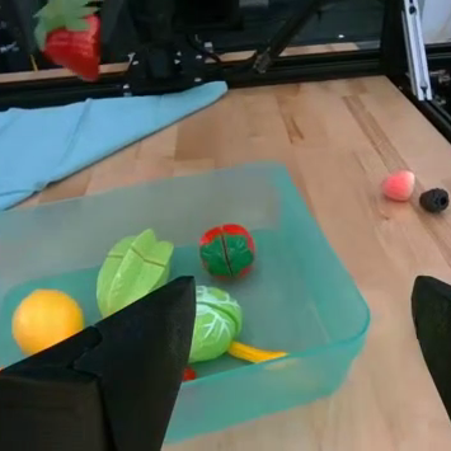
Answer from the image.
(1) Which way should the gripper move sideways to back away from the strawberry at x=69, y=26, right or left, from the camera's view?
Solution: right
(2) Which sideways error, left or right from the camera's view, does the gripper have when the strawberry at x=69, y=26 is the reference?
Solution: right
